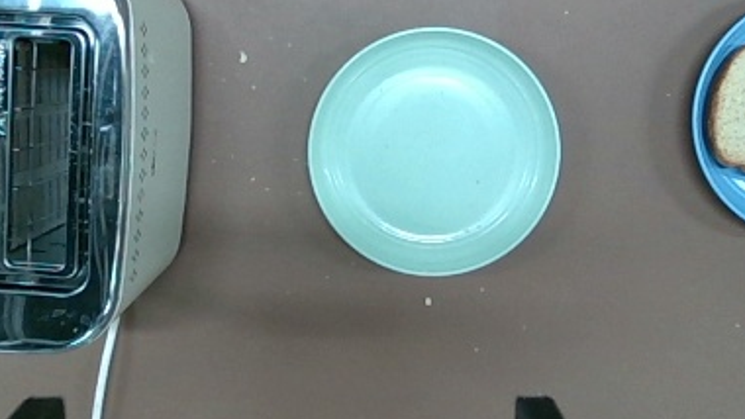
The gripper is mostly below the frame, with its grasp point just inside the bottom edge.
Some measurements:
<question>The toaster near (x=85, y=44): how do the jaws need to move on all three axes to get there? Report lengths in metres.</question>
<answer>Left by 0.14 m, then up by 0.09 m, then forward by 0.29 m</answer>
